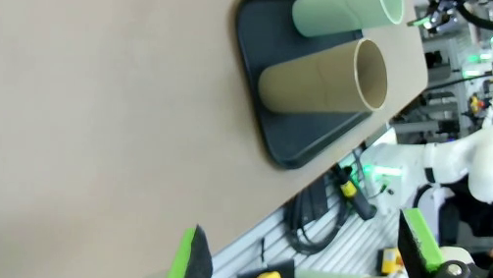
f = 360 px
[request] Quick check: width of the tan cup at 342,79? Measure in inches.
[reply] Looks like 2.8 inches.
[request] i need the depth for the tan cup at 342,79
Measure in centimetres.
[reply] Maybe 38.5 centimetres.
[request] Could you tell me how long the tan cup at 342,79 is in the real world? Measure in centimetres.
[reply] Maybe 16.7 centimetres.
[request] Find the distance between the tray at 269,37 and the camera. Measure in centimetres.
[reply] 51.4 centimetres or so.
